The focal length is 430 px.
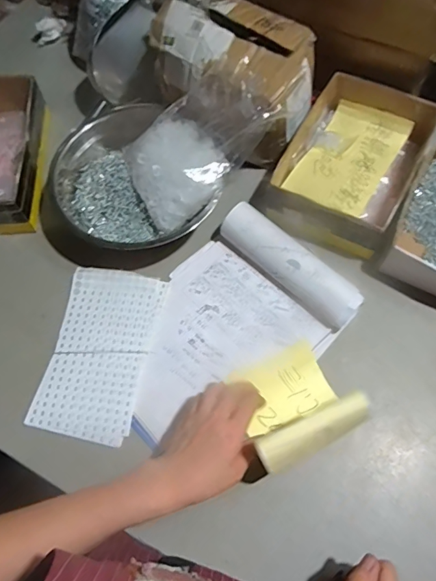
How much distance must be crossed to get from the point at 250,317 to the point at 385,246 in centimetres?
20.6

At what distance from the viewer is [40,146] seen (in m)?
0.706

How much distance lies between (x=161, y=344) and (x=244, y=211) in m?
0.218

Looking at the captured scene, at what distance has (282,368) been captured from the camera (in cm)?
54.8

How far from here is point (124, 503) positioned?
1.319 ft

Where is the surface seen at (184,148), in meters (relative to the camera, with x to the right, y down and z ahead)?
(-0.044, -0.187, 0.589)

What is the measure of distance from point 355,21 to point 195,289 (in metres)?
0.427

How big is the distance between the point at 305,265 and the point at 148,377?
0.829ft

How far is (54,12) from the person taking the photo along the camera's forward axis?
2.869 feet

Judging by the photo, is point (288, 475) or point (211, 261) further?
point (211, 261)

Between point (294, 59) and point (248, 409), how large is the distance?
1.502 ft

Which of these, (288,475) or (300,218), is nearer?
(288,475)

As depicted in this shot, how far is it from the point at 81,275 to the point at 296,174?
1.152 feet

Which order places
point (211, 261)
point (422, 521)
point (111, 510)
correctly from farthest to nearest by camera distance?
point (211, 261) > point (422, 521) > point (111, 510)

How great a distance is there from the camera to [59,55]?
83.6cm

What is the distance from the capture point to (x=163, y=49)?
2.000 ft

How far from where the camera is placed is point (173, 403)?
54.8cm

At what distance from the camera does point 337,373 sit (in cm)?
55.9

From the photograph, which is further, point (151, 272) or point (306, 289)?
point (151, 272)

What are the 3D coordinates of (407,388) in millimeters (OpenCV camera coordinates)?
(248, 128, 547)

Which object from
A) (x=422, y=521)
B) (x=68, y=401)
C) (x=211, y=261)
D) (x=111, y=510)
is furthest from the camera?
(x=211, y=261)

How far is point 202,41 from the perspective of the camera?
591 millimetres

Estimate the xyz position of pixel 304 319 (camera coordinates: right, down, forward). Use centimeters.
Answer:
(11.6, 3.9, 57.3)
